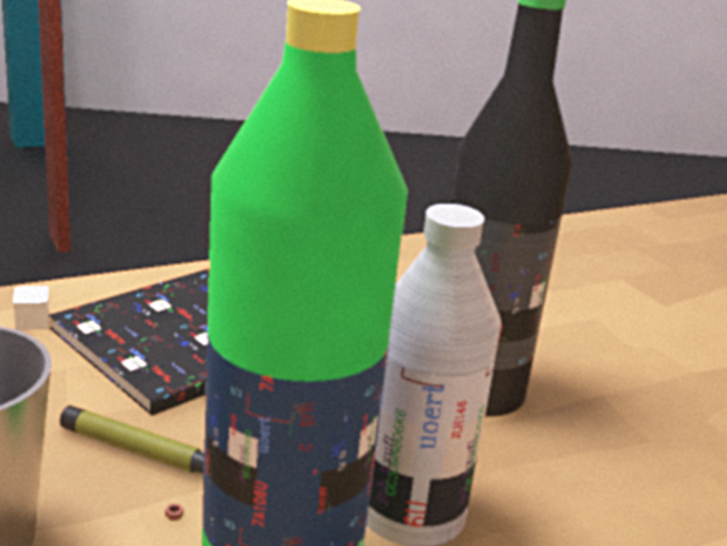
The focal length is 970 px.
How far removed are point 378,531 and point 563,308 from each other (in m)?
0.357

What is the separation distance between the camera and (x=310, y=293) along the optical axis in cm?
41.4

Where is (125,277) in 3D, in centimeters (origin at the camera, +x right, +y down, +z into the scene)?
(-20.6, 0.4, 84.0)

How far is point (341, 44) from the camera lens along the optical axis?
0.399 metres

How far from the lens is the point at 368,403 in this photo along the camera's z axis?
0.460m

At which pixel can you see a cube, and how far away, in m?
(30, 308), 0.739 m

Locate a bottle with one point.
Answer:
[435, 387]

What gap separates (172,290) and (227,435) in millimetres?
359

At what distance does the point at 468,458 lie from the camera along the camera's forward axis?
556 millimetres

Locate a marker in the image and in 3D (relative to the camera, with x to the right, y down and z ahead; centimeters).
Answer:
[132, 438], at (-14.7, 10.5, 61.5)

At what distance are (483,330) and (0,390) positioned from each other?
0.269 meters

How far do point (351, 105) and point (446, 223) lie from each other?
11.7 centimetres

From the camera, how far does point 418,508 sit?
0.559 metres

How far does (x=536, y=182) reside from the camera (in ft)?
2.044

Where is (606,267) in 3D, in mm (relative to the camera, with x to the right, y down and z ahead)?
(237, -6, 956)

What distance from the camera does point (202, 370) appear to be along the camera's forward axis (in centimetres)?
69.5

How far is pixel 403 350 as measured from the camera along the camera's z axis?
0.521m
